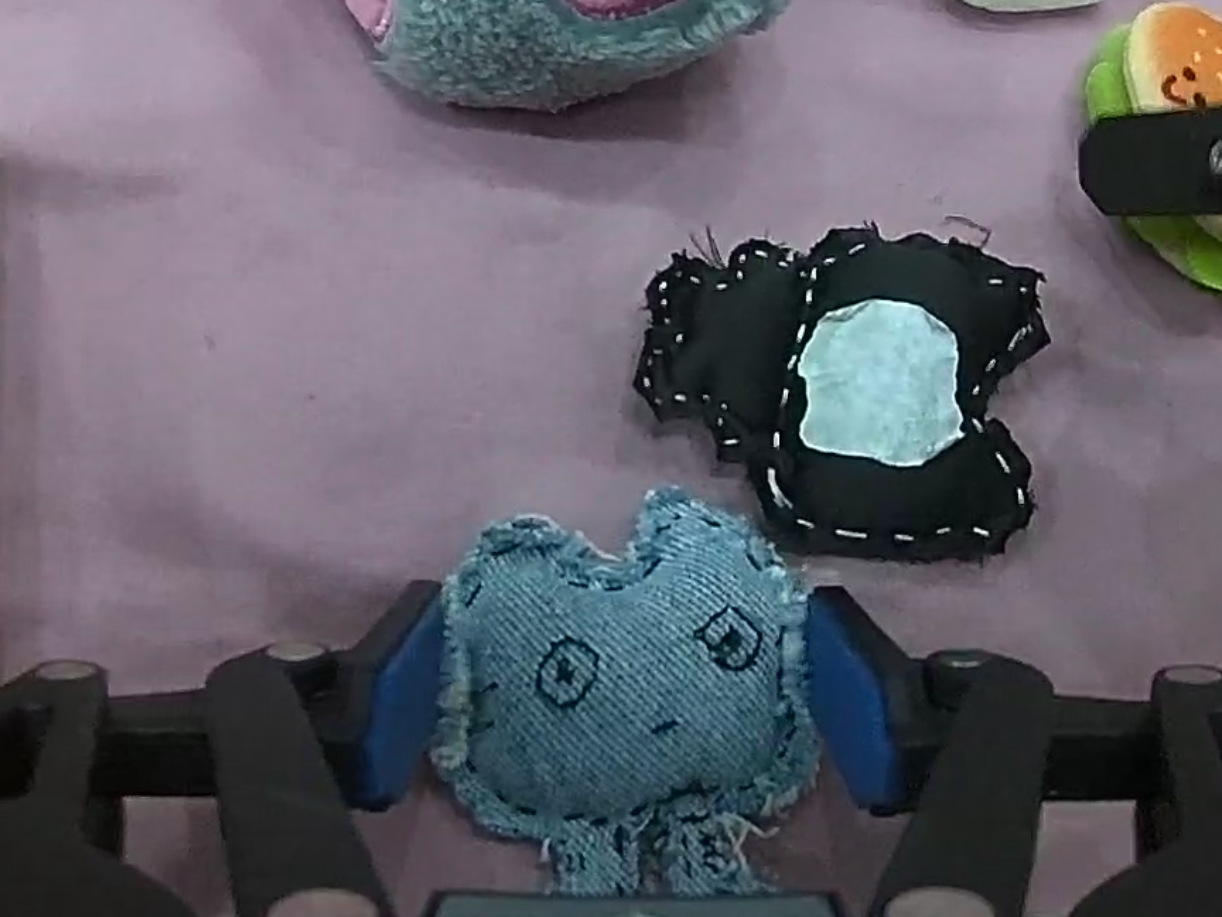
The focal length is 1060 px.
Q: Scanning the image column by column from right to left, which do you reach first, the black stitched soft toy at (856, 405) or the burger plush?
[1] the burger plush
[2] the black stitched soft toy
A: 1
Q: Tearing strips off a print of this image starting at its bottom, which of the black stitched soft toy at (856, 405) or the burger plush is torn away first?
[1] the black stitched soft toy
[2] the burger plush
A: 1
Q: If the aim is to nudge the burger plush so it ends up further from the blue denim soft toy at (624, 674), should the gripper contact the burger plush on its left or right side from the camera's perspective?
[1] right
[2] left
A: 2
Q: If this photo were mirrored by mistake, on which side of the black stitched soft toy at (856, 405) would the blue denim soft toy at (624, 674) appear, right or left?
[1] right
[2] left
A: 1
